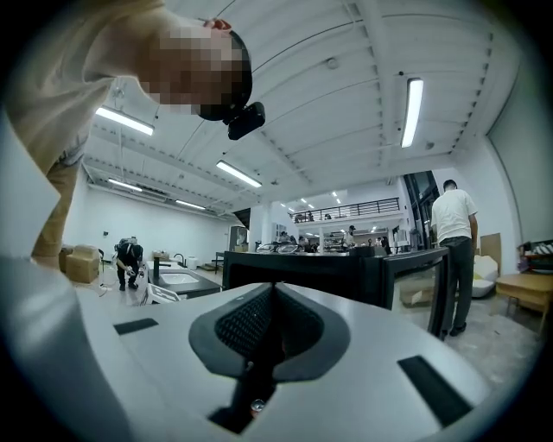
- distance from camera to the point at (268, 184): 3.85 meters.
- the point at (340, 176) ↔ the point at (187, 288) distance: 3.85 meters.
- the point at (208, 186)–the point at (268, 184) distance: 1.99 meters.
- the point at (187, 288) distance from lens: 0.75 meters.
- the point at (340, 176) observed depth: 3.30 meters.
